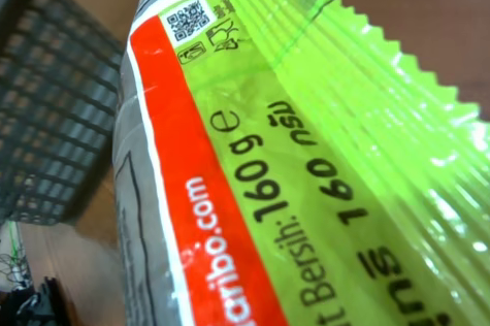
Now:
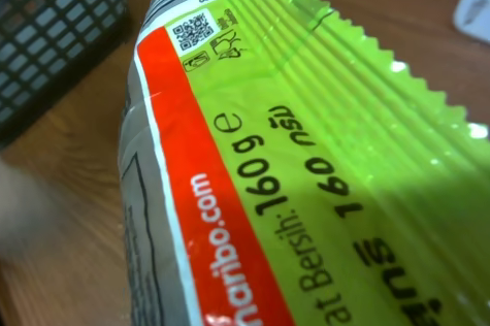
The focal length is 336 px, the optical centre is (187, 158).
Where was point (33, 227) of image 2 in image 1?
[104, 289]
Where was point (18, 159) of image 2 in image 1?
[87, 229]
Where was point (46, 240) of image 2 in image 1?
[115, 300]
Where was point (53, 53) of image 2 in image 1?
[91, 132]
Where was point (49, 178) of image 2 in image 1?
[110, 242]
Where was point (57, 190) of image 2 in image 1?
[117, 251]
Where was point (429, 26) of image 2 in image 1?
out of view
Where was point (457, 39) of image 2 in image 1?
out of view
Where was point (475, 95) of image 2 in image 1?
out of view
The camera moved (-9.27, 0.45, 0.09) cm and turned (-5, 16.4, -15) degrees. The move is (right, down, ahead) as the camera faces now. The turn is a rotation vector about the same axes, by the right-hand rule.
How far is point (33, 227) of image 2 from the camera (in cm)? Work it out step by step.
Same point in image 1: (104, 289)
Lens distortion: small
With the camera's turn undone = (104, 289) rotated by (5, -16.4, 15) degrees = (-36, 230)
Shift in x = -36 - 33 = -69 px
Pixels from centre = -36 - 187 = -223 px
Depth = (focal length * move right - pixels from centre * move ahead) / shift = (336 * (-9.27) - (-223) * 0.09) / (-69) = (-3114.72 - (-20.07)) / (-69) = -3094.65 / (-69) = 44.9 cm
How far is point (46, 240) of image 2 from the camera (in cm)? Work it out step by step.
Same point in image 1: (115, 300)
Lens distortion: small
With the camera's turn undone = (115, 300) rotated by (5, -16.4, 15) degrees = (-26, 244)
Shift in x = -26 - 46 = -72 px
Pixels from centre = -26 - 187 = -213 px
Depth = (focal length * move right - pixels from centre * move ahead) / shift = (336 * (-9.27) - (-213) * 0.09) / (-72) = (-3114.72 - (-19.17)) / (-72) = -3095.55 / (-72) = 43.0 cm
